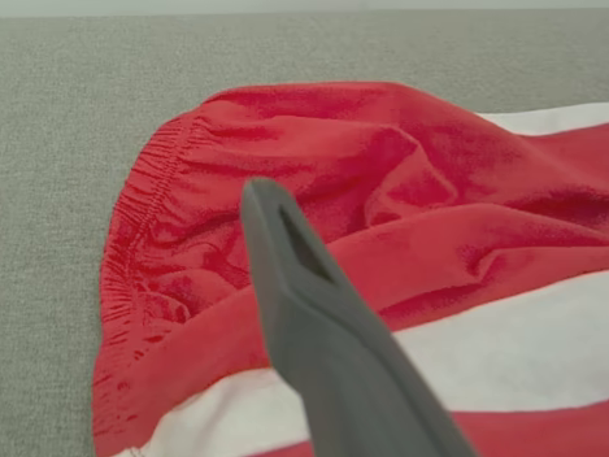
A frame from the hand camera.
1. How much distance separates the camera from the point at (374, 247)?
About 7.9 inches.
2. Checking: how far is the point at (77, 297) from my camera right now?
It's roughly 9.1 inches from the lens.
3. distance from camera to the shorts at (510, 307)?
That's 8.0 inches.
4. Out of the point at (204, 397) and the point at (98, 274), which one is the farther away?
The more distant is the point at (98, 274).
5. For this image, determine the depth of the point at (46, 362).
The camera is 8.3 inches from the point at (46, 362).
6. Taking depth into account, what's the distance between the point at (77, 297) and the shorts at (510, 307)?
Approximately 5.5 inches.
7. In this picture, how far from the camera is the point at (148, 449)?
7.1 inches from the camera.
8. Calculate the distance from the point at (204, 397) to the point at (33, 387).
Around 2.5 inches.
